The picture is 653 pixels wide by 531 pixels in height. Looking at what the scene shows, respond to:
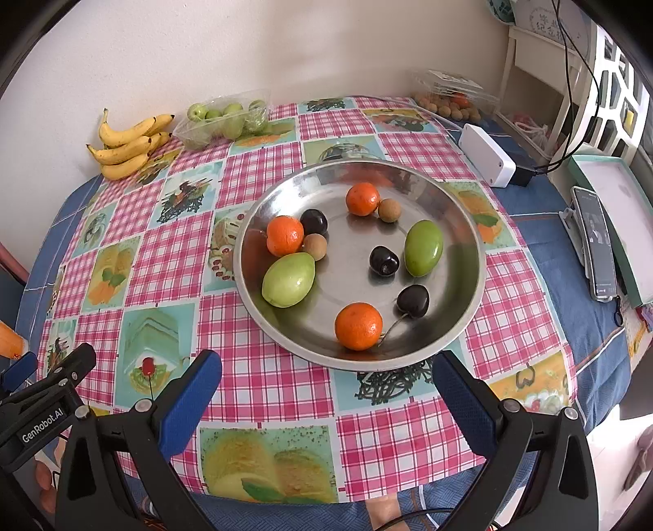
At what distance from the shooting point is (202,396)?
0.263 ft

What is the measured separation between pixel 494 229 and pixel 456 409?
25.4 centimetres

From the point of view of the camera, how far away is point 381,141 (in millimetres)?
340

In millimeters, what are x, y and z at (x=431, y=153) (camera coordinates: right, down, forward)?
(163, -194, 323)

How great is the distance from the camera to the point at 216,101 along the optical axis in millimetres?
390

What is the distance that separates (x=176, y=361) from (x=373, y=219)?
25.1 centimetres

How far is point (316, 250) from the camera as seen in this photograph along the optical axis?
0.228 meters

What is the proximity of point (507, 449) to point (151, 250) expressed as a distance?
0.378 meters

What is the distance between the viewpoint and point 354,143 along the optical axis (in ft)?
1.115

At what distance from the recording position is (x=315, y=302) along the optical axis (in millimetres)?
224

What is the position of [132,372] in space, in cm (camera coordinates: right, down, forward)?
(-20.9, 9.9, 19.7)

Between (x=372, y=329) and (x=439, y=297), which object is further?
(x=439, y=297)

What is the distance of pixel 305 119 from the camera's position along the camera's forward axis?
401 mm

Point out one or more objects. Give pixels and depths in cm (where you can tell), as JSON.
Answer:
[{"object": "white box", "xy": [486, 155], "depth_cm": 27.6}, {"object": "steel dish", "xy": [461, 229], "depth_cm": 22.3}, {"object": "phone", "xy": [596, 241]}, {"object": "big green fruit", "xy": [289, 279], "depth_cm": 20.0}]

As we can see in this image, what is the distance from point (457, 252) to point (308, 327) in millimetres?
162

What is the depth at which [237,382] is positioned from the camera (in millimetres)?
193

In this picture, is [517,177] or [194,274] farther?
[517,177]

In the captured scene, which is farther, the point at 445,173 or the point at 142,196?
the point at 142,196
